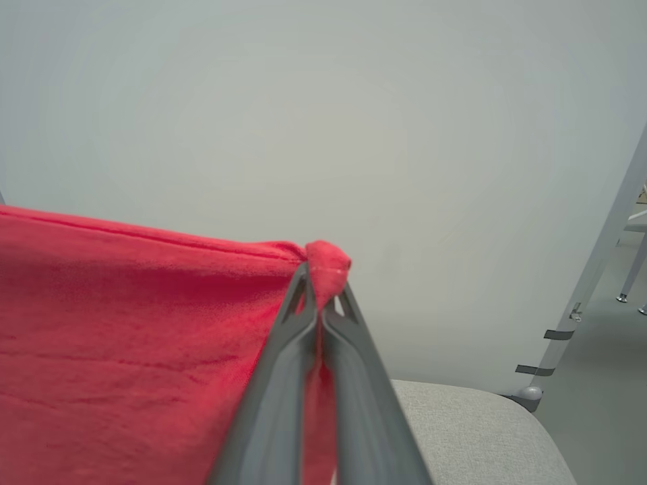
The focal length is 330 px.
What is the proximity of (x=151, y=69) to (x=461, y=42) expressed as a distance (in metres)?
0.461

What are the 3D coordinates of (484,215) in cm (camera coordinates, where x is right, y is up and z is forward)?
(24.8, 4.2, 52.1)

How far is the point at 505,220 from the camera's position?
51.9 cm

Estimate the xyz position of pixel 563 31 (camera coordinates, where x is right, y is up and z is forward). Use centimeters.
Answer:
(28.7, 25.1, 39.2)

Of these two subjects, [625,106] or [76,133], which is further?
[76,133]

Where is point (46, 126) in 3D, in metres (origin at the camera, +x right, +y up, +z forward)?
(-0.535, 0.224, 0.596)

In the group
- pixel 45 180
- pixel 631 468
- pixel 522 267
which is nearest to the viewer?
pixel 522 267

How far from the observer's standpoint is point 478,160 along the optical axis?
1.592 ft

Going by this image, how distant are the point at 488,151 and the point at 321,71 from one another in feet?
0.861

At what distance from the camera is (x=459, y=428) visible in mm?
454

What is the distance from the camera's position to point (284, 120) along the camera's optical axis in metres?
0.510

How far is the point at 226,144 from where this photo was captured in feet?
1.795

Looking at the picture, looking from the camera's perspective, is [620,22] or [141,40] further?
[141,40]

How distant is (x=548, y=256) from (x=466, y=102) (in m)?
0.279

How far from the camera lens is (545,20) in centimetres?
39.1

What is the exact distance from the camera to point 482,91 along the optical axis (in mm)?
443

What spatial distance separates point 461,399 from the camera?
0.508m

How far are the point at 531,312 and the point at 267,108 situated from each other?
1.844ft

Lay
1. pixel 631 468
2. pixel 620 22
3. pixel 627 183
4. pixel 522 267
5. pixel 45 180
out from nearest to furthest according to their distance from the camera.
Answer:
pixel 620 22 < pixel 627 183 < pixel 522 267 < pixel 45 180 < pixel 631 468

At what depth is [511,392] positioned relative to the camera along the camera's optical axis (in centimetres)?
68.0

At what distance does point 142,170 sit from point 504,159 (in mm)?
612

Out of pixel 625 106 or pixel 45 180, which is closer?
pixel 625 106

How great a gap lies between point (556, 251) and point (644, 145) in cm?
17.9
